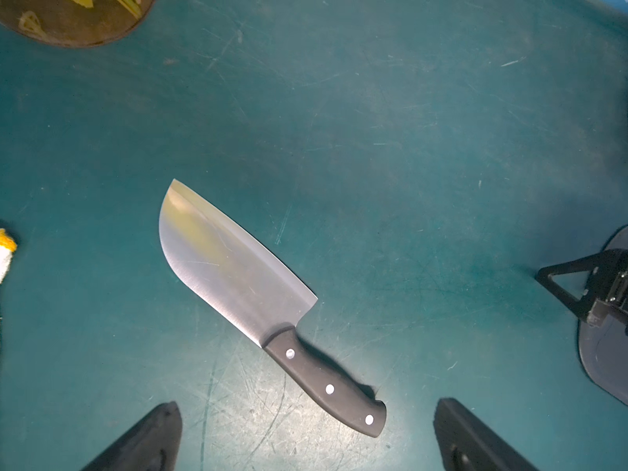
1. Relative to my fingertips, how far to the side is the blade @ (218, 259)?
left 0.076 metres
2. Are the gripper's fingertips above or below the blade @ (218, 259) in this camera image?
below
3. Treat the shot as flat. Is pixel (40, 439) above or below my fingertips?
below
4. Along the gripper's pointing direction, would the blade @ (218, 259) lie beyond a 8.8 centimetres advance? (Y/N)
Y
